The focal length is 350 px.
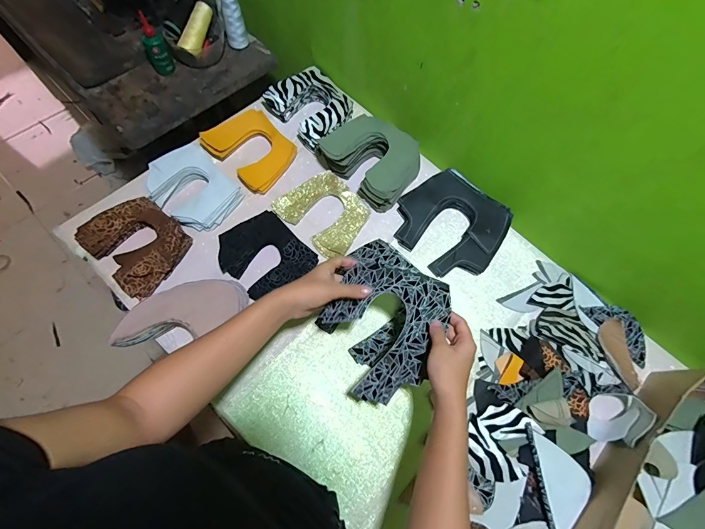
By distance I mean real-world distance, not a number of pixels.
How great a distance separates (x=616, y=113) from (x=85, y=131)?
173.1 centimetres

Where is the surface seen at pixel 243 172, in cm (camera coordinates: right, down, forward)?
(-20.6, -17.3, 66.1)

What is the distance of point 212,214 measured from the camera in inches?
24.58

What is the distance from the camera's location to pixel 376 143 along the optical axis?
0.690 m

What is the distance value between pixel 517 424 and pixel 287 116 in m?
0.707

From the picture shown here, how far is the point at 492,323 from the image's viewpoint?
0.614 meters

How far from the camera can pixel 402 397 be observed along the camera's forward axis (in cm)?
55.4

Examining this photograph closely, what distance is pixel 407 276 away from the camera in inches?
18.89

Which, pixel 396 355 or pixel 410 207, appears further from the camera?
pixel 410 207

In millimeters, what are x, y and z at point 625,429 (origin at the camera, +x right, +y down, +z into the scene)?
(412, 248, 527)

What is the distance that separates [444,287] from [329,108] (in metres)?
0.448

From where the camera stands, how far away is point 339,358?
22.64 inches

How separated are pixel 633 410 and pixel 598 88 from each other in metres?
0.479

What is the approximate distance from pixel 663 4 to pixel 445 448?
52.4 centimetres

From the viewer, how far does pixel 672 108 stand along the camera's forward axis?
40.2 centimetres

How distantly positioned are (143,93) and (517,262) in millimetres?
849

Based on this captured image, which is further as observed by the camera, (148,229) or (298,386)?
(148,229)

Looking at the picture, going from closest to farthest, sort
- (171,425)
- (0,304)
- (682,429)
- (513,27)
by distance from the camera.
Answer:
(171,425)
(513,27)
(682,429)
(0,304)

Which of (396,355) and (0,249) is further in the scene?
(0,249)

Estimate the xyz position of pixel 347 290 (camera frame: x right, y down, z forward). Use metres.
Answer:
(-0.007, 0.034, 0.459)

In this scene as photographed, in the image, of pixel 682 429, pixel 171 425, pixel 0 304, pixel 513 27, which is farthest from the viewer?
pixel 0 304

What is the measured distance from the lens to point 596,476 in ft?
1.693

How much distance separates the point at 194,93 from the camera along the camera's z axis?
768mm
